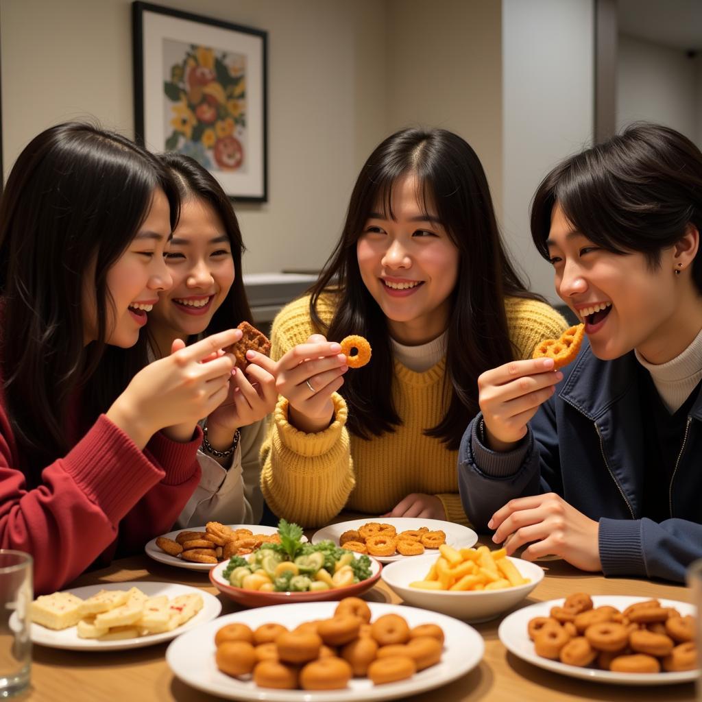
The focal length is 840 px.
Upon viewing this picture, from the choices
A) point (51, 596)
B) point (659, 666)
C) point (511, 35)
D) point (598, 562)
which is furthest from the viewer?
point (511, 35)

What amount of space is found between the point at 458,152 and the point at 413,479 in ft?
2.98

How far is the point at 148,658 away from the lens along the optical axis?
3.79ft

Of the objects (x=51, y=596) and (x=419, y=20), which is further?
(x=419, y=20)

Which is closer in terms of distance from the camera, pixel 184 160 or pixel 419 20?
pixel 184 160

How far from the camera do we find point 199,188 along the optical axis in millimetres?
2246

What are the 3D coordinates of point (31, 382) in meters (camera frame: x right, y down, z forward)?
(-0.57, 0.06, 1.51)

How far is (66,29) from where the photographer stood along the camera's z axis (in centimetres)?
358

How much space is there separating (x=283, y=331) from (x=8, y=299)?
3.06 feet

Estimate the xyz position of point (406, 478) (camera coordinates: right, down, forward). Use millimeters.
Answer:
(153, 349, 2320)

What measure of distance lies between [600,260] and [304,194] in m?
3.12

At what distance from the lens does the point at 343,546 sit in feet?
5.24

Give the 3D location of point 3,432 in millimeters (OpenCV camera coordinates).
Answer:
(-604, 141, 1467)

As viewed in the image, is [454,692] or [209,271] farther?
[209,271]

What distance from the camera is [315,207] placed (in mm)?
4766

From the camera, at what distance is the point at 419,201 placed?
88.0 inches

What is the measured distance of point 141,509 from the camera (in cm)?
169

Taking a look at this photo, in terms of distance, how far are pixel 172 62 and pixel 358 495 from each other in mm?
2535

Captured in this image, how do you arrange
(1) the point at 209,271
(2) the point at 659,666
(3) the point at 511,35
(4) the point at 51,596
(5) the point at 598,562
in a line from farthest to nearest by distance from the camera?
(3) the point at 511,35, (1) the point at 209,271, (5) the point at 598,562, (4) the point at 51,596, (2) the point at 659,666

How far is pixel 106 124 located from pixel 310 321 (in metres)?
1.84

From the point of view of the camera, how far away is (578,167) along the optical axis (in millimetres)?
1794

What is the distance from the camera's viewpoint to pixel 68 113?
361 centimetres

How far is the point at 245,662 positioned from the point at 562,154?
14.3ft
